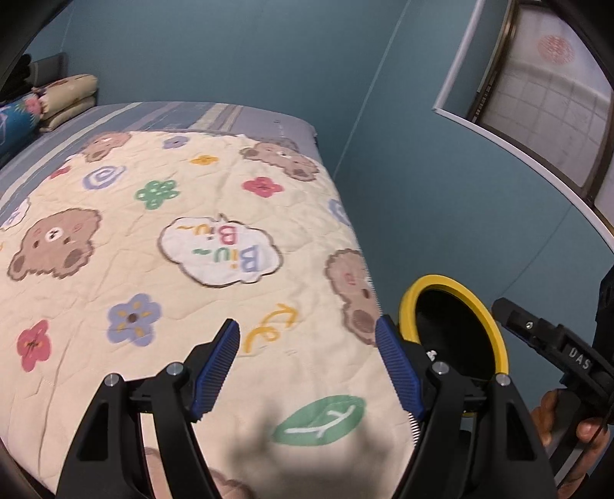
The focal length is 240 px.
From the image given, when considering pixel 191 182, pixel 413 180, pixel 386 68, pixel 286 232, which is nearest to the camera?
pixel 286 232

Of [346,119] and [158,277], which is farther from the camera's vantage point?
[346,119]

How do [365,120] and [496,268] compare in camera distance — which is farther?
[365,120]

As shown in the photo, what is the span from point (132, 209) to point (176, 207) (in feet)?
0.30

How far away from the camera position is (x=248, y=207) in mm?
427

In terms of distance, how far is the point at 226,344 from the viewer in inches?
3.78

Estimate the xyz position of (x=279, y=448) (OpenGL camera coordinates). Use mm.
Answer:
(-26, -182, -173)

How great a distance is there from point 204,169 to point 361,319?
451 mm

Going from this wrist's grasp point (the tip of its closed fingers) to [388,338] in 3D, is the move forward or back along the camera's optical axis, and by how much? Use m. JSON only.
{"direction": "back", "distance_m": 0.031}

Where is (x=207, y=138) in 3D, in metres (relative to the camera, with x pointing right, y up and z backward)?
(-0.289, 0.359, -0.581)

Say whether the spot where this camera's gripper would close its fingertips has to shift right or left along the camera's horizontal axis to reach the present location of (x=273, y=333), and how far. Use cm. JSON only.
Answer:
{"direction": "left", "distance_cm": 3.8}

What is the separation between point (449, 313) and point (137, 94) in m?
2.13

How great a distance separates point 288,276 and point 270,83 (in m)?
1.50

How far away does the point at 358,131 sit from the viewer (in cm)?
142.0

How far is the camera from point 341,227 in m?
0.47

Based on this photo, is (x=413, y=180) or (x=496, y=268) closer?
(x=496, y=268)

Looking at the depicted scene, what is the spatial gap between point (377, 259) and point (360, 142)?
84.4 cm

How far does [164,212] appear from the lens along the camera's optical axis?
36.0cm

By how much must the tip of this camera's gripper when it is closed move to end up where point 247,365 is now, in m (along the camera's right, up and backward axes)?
(-0.063, -0.079, -0.101)

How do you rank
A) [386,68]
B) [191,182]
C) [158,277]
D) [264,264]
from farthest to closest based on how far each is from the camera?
[386,68]
[191,182]
[264,264]
[158,277]

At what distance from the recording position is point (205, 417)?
0.18 m

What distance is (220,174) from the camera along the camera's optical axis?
479 millimetres

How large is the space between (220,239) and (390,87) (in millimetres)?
1350

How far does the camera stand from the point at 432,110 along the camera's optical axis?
28.12 inches

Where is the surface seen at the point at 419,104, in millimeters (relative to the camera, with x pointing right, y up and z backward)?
(506, 700, -793)

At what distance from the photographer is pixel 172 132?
0.58 m

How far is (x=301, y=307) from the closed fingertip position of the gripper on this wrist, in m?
0.18
